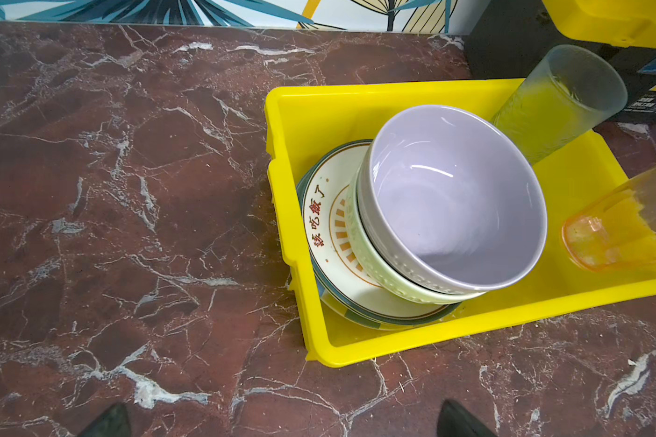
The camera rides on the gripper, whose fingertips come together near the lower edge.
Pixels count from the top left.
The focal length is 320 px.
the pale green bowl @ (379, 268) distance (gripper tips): 18.9 centimeters
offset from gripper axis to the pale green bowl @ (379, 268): right by 8.2 centimeters, down by 5.3 centimeters
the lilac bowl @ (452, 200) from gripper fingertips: 28.6 centimeters
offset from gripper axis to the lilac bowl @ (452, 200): right by 17.0 centimeters, down by 2.2 centimeters
